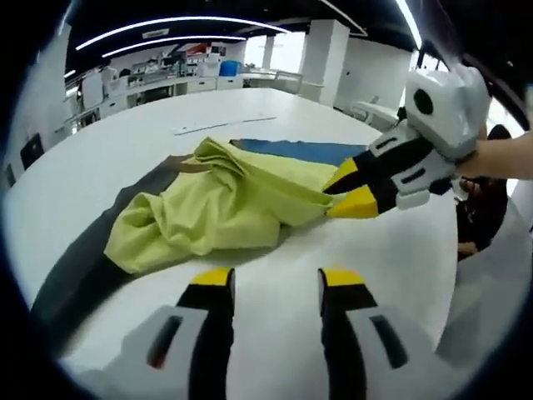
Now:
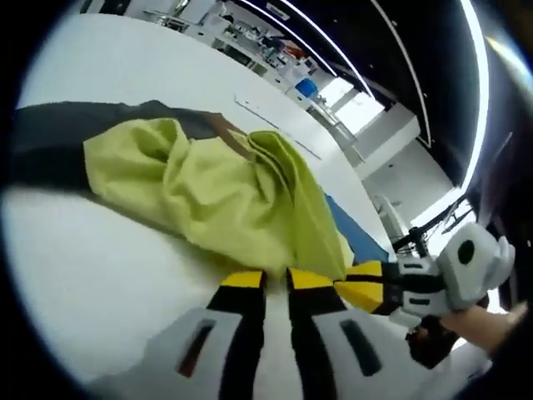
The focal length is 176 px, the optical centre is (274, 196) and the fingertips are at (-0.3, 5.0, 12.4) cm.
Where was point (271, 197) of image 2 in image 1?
[233, 184]
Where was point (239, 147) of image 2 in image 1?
[196, 167]
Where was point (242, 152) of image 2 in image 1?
[200, 169]
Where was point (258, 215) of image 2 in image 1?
[230, 205]
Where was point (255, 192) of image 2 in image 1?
[220, 190]
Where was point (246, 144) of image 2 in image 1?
[198, 161]
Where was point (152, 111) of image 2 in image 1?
[125, 197]
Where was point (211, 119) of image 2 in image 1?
[166, 165]
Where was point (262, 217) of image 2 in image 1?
[234, 203]
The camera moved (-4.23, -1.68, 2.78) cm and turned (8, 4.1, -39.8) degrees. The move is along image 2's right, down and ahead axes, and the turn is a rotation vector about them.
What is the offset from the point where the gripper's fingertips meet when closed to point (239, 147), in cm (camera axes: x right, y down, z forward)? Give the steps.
In image 1: (196, 167)
Lens distortion: too large to triangulate
Depth by eye ≈ 22.5 cm
Right of the camera ≈ -4.6 cm
Down from the camera ≈ -6.5 cm
Offset = (right, down, depth) - fingertips = (-4.6, -6.5, 22.5) - (-0.3, 5.0, 12.4) = (-4.3, -11.5, 10.1) cm
Is that point where the fingertips would close? no
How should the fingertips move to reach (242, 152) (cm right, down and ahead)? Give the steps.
In image 1: (200, 169)
Lens distortion: too large to triangulate
Depth by eye ≈ 22.3 cm
Right of the camera = (x - centre x) · depth / focal length = (242 - 274) · 22.3 / 176 = -4.1 cm
Down from the camera = (y - centre y) · depth / focal length = (152 - 196) · 22.3 / 176 = -5.6 cm
Offset = (right, down, depth) - fingertips = (-4.1, -5.6, 22.3) - (-0.3, 5.0, 12.4) = (-3.8, -10.6, 9.9) cm
Is that point where the fingertips would close? no
